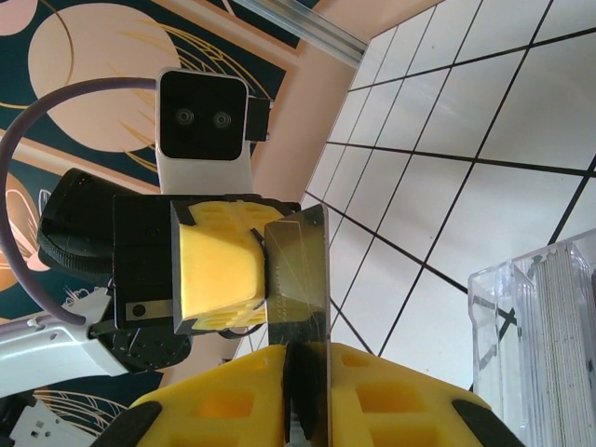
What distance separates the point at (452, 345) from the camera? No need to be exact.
About 270 mm from the camera.

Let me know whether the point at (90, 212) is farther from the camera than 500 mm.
Nope

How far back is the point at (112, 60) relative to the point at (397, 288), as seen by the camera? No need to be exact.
296 mm.

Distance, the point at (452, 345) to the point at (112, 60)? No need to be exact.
approx 699 mm

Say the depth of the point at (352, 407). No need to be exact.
Estimated at 61 mm.

